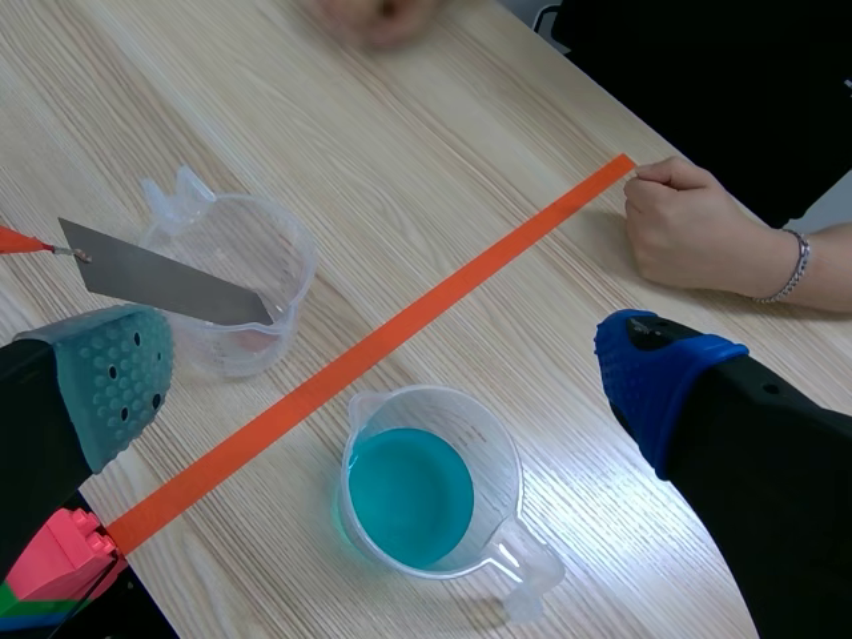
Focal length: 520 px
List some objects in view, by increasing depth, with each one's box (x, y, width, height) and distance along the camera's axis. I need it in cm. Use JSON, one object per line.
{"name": "pink toy block", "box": [7, 509, 119, 93], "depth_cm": 25.3}
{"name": "orange tape strip", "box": [108, 154, 526, 400], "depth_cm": 29.6}
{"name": "clear plastic measuring cup", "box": [338, 386, 226, 236], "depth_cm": 31.0}
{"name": "clear plastic measuring cup", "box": [140, 166, 176, 212], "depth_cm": 39.0}
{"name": "silver bracelet", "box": [753, 229, 58, 75], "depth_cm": 42.2}
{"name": "black chair", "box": [551, 0, 301, 228], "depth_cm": 51.4}

